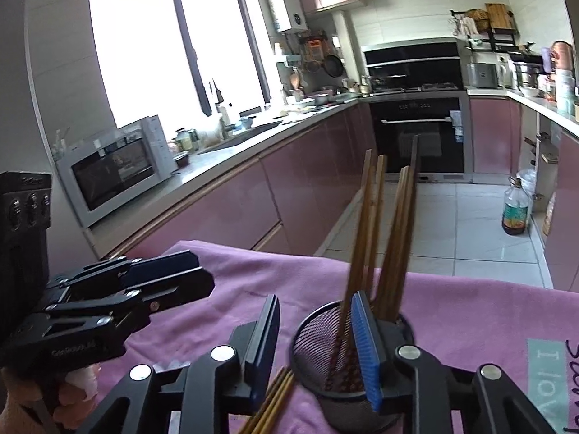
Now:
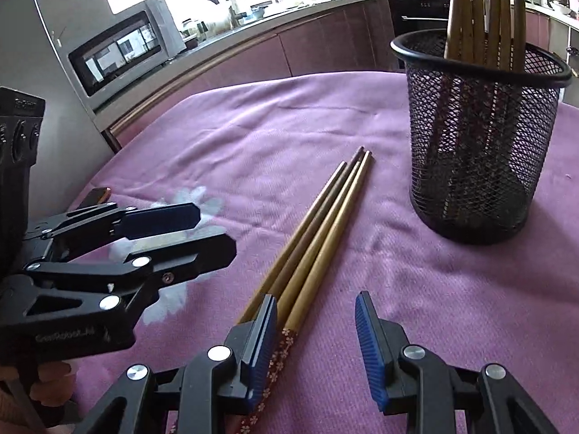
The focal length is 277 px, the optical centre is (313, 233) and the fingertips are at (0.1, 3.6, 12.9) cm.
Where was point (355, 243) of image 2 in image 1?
[281, 429]
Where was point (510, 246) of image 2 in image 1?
out of view
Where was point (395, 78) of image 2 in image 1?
[337, 270]
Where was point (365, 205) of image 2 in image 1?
[291, 403]
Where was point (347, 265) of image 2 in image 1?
out of view
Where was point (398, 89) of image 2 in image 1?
[335, 283]
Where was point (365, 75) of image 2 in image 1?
[314, 261]
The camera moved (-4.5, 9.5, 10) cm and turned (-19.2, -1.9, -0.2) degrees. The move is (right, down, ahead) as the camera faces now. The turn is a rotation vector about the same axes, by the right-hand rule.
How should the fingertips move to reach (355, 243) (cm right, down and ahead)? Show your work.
In image 1: (281, 429)
Lens distortion: too large to triangulate
Depth by eye ≈ 14.9 cm
Right of the camera = (x − centre x) × depth ÷ focal length = (355 − 313) × 14.9 ÷ 277 = 2.3 cm
Down from the camera = (y − centre y) × depth ÷ focal length = (243 − 233) × 14.9 ÷ 277 = 0.5 cm
Offset = (right, down, depth) − fingertips = (2.3, 0.5, 14.9) − (0.1, 3.6, 12.9) = (2.2, -3.1, 2.0) cm
Between the fingers? no
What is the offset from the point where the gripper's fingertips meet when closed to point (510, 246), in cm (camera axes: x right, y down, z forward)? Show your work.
In image 1: out of view, so can't triangulate
Depth by eye ≈ 12.0 cm
Right of the camera ≈ 10.5 cm
Down from the camera ≈ 0.7 cm
Offset = (right, down, depth) − fingertips = (10.5, 0.7, 12.0) − (0.1, 3.6, 12.9) = (10.4, -2.9, -0.9) cm
Between the fingers? no
